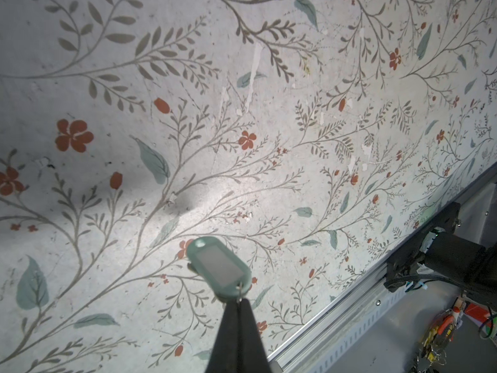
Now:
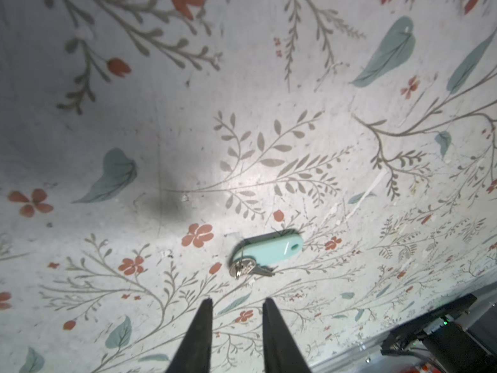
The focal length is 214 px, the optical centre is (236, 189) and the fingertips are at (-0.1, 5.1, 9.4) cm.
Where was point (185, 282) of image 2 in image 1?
[86, 202]
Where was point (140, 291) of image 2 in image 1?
[32, 218]
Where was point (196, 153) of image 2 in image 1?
[24, 28]
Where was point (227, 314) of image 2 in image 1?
[164, 247]
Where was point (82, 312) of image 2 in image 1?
out of view
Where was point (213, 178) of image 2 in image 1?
[58, 59]
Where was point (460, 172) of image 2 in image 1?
[347, 44]
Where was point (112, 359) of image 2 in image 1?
[37, 327]
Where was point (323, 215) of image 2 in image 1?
[217, 104]
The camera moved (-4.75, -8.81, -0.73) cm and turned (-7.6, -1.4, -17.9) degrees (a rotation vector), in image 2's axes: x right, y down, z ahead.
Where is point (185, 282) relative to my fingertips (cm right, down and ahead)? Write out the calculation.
In image 1: (86, 202)
Lens distortion: small
Without the rotation = (86, 202) rotated by (7.6, 1.4, 17.9) degrees = (99, 128)
Parallax in y = 128 - 282 = -154 px
Pixels from centre = 128 - 189 = -61 px
Depth = (focal length · move down - pixels from centre · move ahead) / parallax = (214 · (-8.81) - (-61) · (-0.73)) / (-154) = (-1885.34 - 44.53) / (-154) = -1929.87 / (-154) = 12.5 cm
Right of the camera ≈ -3.0 cm
Down from the camera ≈ 5.1 cm
From the fingertips = (right, down, depth) - fingertips = (-3.0, 5.1, 12.5) - (-0.1, 5.1, 9.4) = (-2.9, 0.0, 3.1) cm
Between the fingers? no
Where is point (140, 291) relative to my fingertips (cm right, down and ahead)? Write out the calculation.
In image 1: (32, 218)
Lens distortion: small
Without the rotation = (32, 218) rotated by (7.6, 1.4, 17.9) degrees = (45, 127)
Parallax in y = 127 - 291 = -164 px
Pixels from centre = 127 - 189 = -62 px
Depth = (focal length · move down - pixels from centre · move ahead) / parallax = (214 · (-8.81) - (-62) · (-0.73)) / (-164) = (-1885.34 - 45.26) / (-164) = -1930.6 / (-164) = 11.8 cm
Right of the camera ≈ -5.3 cm
Down from the camera ≈ 5.3 cm
From the fingertips = (right, down, depth) - fingertips = (-5.3, 5.3, 11.8) - (-0.1, 5.1, 9.4) = (-5.2, 0.2, 2.4) cm
Between the fingers? no
